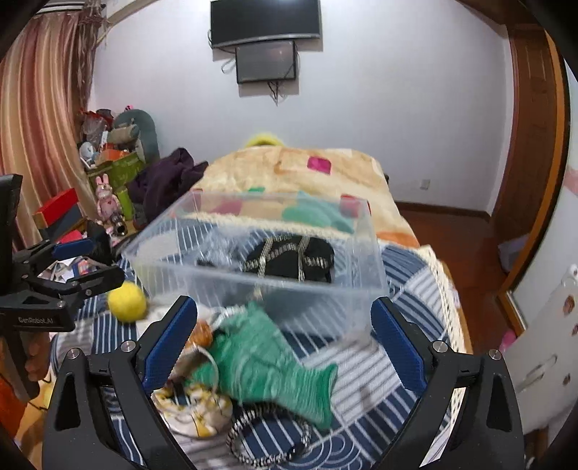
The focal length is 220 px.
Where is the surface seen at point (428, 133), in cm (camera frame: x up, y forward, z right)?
(78.6, 124.3, 107.1)

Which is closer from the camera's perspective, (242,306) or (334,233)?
(242,306)

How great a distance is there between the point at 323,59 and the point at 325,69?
0.242ft

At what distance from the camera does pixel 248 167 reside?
29.89 inches

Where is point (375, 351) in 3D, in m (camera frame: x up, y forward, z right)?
(-0.104, 0.178, 0.088)

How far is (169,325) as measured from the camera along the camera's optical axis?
0.079 meters

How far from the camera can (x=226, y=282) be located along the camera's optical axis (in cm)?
17.2

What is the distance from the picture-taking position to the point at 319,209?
0.296 meters

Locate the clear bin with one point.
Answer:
[253, 282]

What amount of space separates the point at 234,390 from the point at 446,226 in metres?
1.904

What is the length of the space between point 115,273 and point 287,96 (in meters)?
1.502

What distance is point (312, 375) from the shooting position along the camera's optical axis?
0.144m

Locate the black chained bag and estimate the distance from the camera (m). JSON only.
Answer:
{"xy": [289, 259], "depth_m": 0.228}

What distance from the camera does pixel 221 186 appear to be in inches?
27.64

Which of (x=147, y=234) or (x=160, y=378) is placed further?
(x=147, y=234)

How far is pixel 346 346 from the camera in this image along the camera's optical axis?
7.31 inches

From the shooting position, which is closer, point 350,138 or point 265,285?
point 265,285

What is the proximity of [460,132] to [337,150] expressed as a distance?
4.225 feet

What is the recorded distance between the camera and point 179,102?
131.4 centimetres
